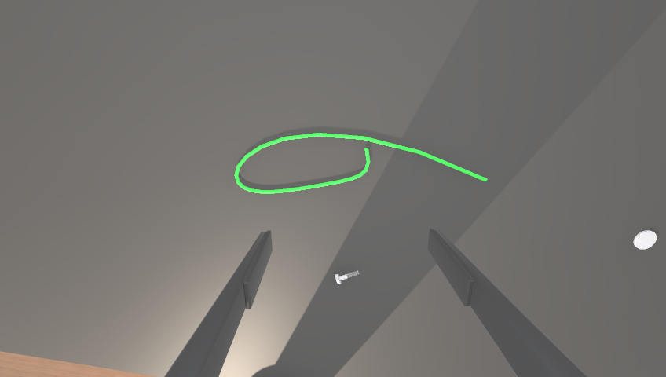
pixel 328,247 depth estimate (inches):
10.9
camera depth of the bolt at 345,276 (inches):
11.0
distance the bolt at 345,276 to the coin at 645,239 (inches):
11.4
